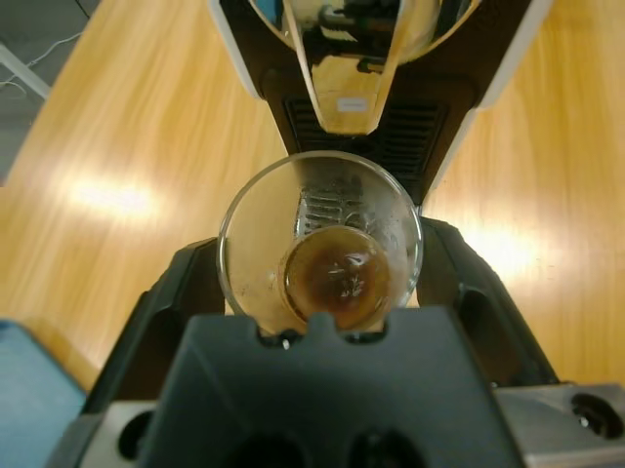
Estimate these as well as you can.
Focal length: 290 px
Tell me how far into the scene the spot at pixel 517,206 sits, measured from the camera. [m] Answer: 0.215 metres
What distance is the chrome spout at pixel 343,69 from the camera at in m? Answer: 0.069 metres
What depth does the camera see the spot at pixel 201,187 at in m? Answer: 0.256 metres
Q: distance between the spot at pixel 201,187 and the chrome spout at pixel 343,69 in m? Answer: 0.216 metres
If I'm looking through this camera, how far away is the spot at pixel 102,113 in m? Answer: 0.297 metres
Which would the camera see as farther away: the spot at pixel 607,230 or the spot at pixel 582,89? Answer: the spot at pixel 582,89
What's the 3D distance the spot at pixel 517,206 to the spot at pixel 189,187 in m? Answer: 0.266 metres
